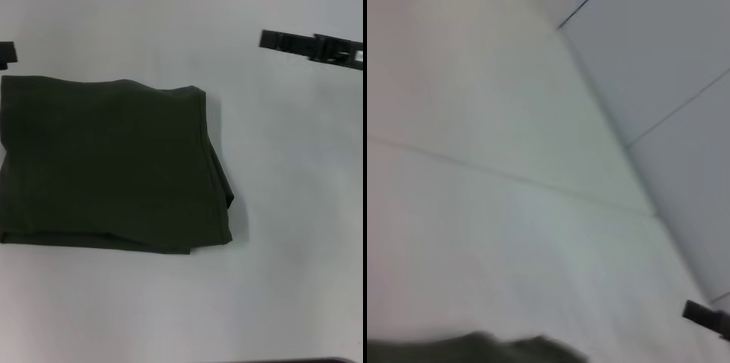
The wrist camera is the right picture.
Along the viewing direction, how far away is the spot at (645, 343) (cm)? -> 60.4 cm
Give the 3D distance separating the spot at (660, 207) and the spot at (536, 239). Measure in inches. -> 20.2 in
